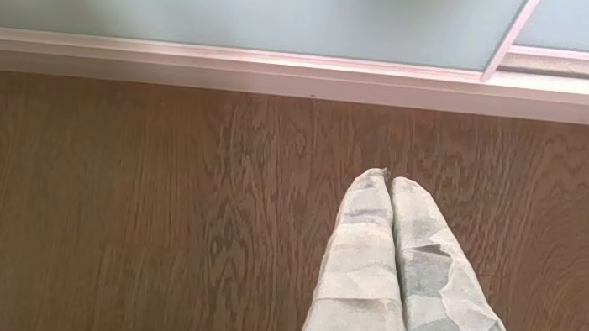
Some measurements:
What's the distance between the spot at pixel (287, 305) and the spot at pixel (469, 211)?
Options: 26.1 cm | 40.8 cm
26.1 cm
Camera distance of the spot at pixel (175, 233)?
Options: 100.6 cm | 69.2 cm
69.2 cm
what depth is the spot at pixel (405, 135) at
Options: 29.1 cm | 71.4 cm | 45.6 cm
71.4 cm
Which is farther away in this picture, the spot at pixel (110, 260) or the spot at pixel (557, 18)?
Options: the spot at pixel (110, 260) | the spot at pixel (557, 18)
the spot at pixel (110, 260)
Work out how far the spot at pixel (469, 211) is from the camera's viewpoint.
Options: 68.0 cm | 40.0 cm
68.0 cm
Say the depth of the spot at pixel (313, 84).
Options: 43.9 cm | 71.1 cm
71.1 cm
